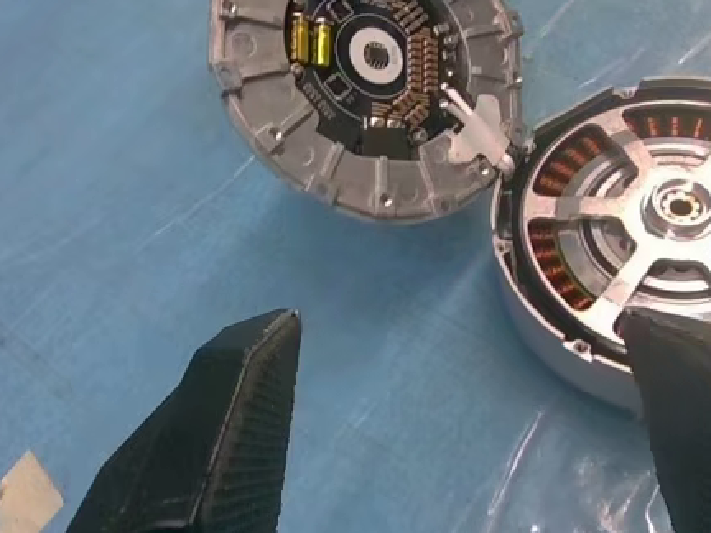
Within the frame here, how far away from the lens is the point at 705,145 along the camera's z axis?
16.3cm

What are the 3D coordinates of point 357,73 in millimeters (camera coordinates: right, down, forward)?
(1, -50, 169)

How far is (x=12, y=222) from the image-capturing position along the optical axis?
0.271 m

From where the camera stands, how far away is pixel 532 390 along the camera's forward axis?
0.579 ft

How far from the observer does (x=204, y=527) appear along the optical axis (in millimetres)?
63

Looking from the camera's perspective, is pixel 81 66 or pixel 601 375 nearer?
pixel 601 375

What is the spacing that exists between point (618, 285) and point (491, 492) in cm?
6.3

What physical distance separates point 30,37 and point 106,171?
0.412ft

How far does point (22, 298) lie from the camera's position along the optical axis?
0.247 m

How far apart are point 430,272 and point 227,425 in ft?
0.456

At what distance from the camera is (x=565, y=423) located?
16.9 centimetres

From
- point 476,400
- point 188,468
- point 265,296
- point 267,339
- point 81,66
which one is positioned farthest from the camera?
point 81,66

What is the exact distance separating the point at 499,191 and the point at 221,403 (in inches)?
4.55

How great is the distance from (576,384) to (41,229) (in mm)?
213

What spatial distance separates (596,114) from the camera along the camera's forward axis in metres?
0.172

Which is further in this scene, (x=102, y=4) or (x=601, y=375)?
(x=102, y=4)

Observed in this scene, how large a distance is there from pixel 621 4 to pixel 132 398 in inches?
9.02

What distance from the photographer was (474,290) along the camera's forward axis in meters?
0.197

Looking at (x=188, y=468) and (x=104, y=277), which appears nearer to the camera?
(x=188, y=468)

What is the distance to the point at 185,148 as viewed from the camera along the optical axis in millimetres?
265

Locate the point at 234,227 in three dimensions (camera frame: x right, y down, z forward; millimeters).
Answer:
(-43, -14, 237)

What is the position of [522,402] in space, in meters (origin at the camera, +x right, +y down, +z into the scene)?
(0.046, 0.038, 0.176)

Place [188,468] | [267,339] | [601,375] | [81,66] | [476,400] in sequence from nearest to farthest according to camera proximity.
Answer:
[188,468] < [267,339] < [601,375] < [476,400] < [81,66]
